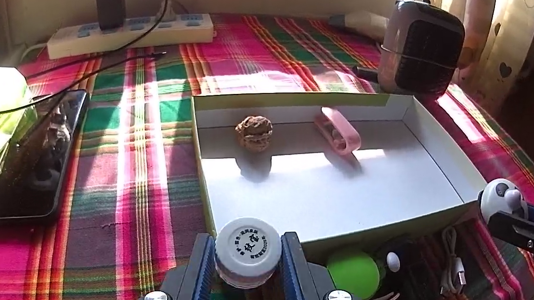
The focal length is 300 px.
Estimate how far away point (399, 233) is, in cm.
18.0
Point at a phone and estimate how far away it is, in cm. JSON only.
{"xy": [37, 157], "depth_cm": 21.2}
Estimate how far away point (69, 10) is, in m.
0.411
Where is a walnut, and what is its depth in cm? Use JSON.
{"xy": [253, 129], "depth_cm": 23.2}
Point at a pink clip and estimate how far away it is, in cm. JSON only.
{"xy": [338, 134], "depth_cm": 26.0}
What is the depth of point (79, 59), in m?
0.356
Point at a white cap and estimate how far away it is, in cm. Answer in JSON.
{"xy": [247, 254], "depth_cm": 11.1}
